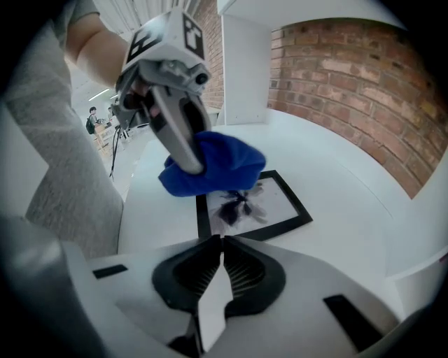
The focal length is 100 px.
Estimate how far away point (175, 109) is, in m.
0.09
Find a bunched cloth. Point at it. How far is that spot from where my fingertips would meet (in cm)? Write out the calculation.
Where the fingertips would meet: pixel (217, 231), depth ≈ 10.7 cm
Bunched cloth: pixel (216, 164), depth ≈ 10.7 cm
Ahead = object depth − fingertip depth = 10.7 − 10.7 = 0.0 cm
Right of the fingertips ≈ -0.1 cm
Down from the fingertips ≈ -7.1 cm
Distance = √(ahead² + right² + down²) = √(0.0² + (-0.1)² + (-7.1)²) = 7.1 cm
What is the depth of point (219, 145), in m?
0.10
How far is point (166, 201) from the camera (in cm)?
17.1
